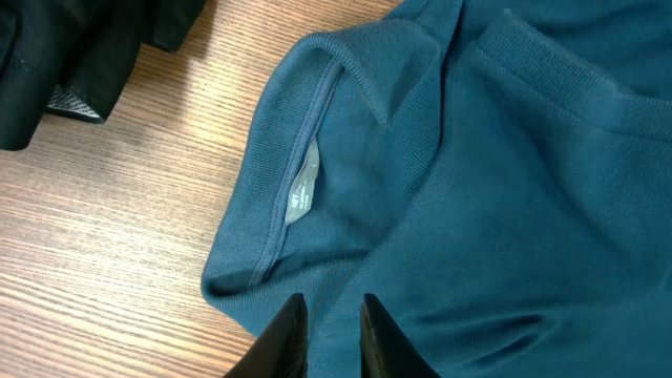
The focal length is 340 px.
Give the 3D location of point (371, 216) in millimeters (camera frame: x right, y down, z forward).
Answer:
(20, 16, 203)

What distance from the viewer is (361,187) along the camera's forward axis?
0.20m

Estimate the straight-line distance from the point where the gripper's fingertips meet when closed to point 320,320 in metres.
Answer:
0.12

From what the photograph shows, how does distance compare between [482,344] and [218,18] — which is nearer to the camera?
[218,18]

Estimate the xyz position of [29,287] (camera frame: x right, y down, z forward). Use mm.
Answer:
(-200, 63, 220)

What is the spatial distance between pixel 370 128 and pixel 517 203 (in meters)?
0.09

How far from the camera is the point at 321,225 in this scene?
0.661ft

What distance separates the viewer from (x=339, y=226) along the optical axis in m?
0.20

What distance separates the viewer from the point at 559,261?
8.00 inches

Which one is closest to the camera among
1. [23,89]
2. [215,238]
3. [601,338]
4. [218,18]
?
[23,89]

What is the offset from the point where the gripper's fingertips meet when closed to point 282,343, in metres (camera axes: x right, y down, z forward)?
(-0.009, -0.004, -0.030)

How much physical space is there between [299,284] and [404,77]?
12.9 cm

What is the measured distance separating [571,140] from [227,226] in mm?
193

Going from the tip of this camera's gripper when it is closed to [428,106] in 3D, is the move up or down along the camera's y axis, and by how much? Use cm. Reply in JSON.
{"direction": "up", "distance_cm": 7.3}

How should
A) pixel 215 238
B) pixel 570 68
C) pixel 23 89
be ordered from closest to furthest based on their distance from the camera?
pixel 23 89 < pixel 570 68 < pixel 215 238

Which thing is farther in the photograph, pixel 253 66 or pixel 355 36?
pixel 253 66

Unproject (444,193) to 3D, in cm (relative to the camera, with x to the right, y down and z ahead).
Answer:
(5.4, 0.2, 17.1)

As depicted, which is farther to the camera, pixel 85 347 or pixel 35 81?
pixel 85 347

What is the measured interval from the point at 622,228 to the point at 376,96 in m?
0.17

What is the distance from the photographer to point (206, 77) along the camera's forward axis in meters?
0.19

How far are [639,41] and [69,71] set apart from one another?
275 mm

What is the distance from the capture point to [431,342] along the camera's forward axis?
21.9 centimetres

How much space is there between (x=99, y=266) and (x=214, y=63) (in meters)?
0.15

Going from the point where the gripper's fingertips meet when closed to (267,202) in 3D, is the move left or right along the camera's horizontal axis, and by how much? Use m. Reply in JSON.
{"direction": "left", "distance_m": 0.039}

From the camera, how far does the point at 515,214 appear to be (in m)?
0.20

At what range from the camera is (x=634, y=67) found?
18.2 cm

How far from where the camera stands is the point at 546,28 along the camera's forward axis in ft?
0.58
